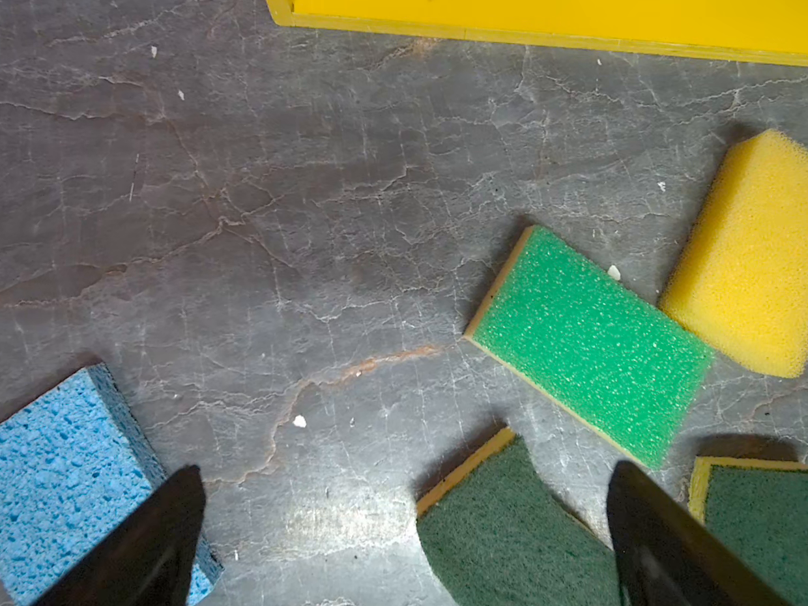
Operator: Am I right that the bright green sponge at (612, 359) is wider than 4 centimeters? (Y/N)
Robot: Y
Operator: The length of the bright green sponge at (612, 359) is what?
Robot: around 11.7 centimeters
